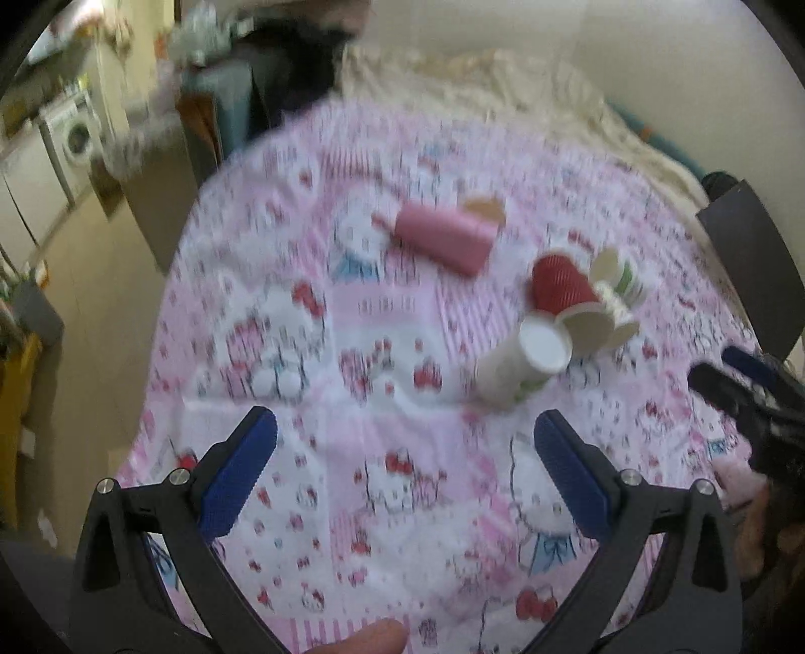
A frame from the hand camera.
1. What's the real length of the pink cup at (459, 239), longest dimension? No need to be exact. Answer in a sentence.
It's about 117 mm long.
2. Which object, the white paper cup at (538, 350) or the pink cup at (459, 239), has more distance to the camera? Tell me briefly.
Probably the pink cup.
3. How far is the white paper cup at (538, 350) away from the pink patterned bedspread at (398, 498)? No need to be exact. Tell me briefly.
About 158 mm.
